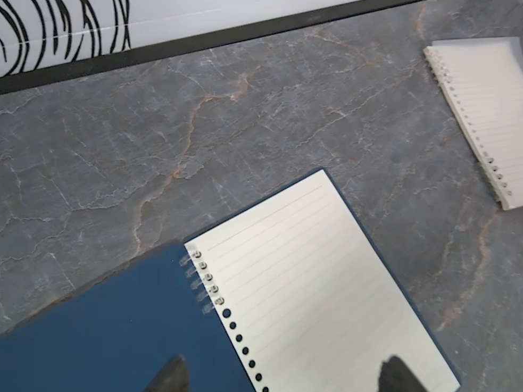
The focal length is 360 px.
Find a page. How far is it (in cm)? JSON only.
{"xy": [323, 315], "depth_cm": 29.0}
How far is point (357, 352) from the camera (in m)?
0.28
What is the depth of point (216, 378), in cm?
25.4
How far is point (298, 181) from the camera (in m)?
0.34
